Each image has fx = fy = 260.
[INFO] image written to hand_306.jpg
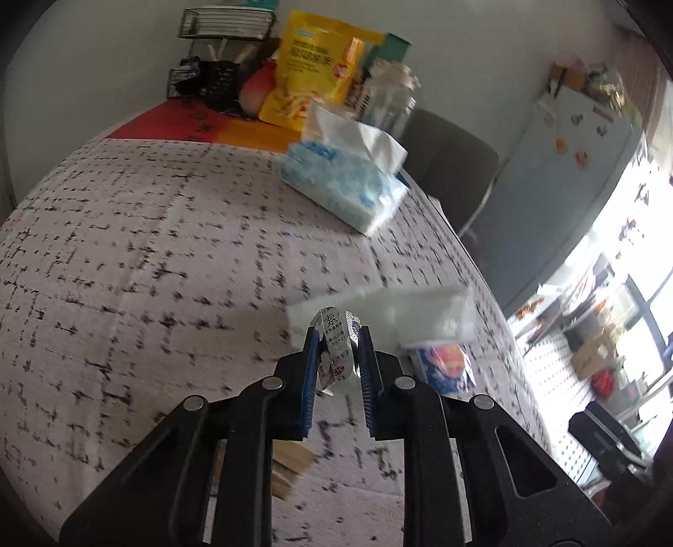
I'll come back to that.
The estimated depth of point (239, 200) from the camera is 268 millimeters.
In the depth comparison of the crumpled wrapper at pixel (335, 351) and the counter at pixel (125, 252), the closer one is the crumpled wrapper.
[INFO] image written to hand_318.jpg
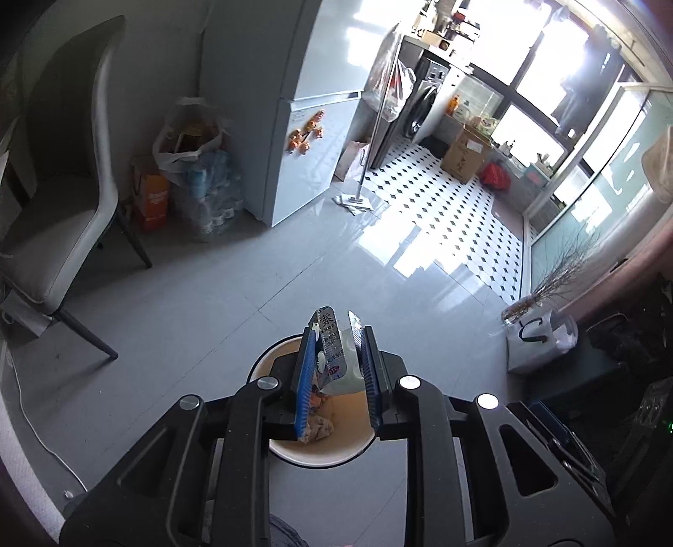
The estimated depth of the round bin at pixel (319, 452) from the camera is 410 millimeters.
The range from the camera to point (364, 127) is 1287 millimeters.
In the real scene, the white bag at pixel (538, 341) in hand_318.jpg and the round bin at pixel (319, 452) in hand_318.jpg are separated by 1057 millimeters, point to point.
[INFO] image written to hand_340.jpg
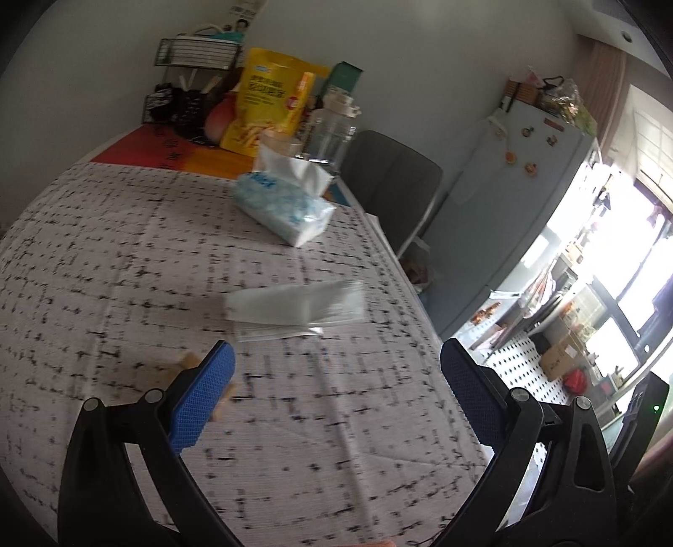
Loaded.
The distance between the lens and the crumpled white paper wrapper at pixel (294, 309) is 255 millimeters.
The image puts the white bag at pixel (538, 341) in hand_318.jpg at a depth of 875 millimeters.
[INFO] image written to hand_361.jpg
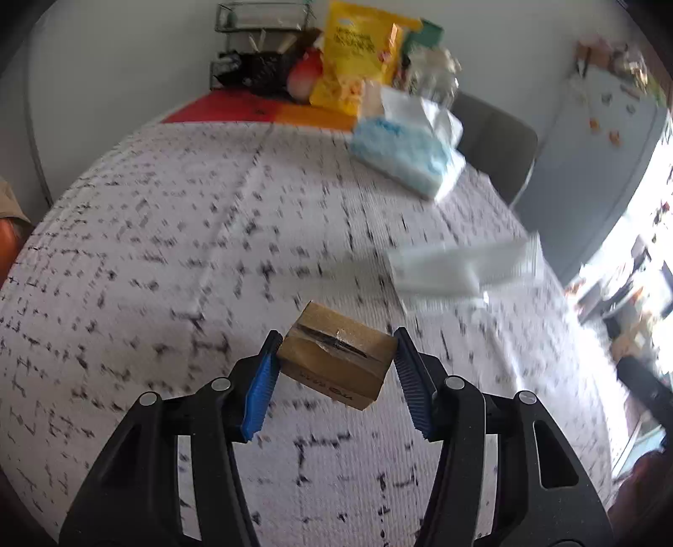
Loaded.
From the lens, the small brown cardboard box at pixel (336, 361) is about 100 millimeters away.
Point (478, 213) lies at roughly 321 millimeters from the camera.
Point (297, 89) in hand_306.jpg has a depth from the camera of 452 millimeters.
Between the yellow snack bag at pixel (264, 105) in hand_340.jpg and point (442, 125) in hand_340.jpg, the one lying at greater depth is point (442, 125) in hand_340.jpg.
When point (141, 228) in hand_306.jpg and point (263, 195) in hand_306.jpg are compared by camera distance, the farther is point (263, 195) in hand_306.jpg.
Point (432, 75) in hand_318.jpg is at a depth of 1122 millimeters.
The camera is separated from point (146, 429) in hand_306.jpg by 97 millimeters.
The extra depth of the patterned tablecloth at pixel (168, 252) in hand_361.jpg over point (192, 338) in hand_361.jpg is 36 millimeters.
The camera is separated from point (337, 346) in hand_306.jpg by 110 millimeters.
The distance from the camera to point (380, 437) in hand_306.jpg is 63 millimeters.
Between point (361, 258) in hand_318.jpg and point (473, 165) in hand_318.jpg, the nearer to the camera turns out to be point (361, 258) in hand_318.jpg.
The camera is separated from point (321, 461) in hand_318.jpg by 346 millimeters.
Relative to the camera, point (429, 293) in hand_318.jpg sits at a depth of 1168 millimeters.
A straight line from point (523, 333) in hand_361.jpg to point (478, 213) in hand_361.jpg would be 194 millimeters long.
